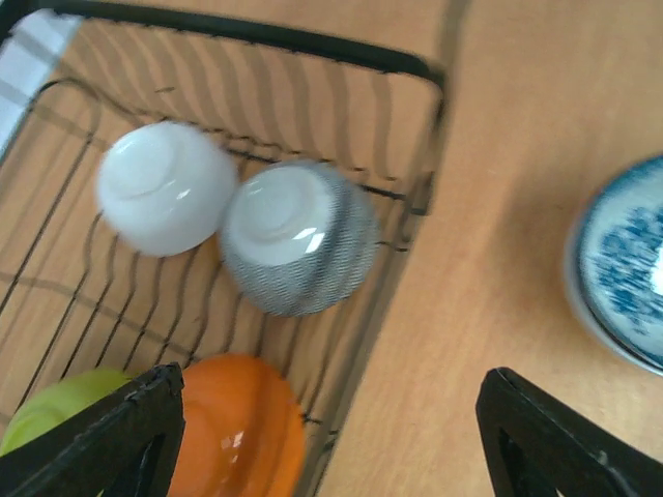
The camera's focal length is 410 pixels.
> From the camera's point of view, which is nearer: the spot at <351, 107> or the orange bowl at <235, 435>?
The orange bowl at <235, 435> is nearer the lens.
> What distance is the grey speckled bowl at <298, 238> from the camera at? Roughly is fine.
It's 24 cm away.
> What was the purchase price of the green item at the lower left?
Cannot be determined from the photo.
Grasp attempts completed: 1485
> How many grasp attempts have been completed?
A total of 1485 grasp attempts have been completed.
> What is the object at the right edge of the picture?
A dish with a blue floral pattern.
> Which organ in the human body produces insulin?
The pancreas.
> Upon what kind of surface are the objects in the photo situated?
The objects are situated on a light brown surface with a wood-like appearance.
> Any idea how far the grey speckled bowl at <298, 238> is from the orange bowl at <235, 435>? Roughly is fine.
approx 12 cm
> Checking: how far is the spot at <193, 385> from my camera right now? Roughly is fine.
Looks like 25 cm.
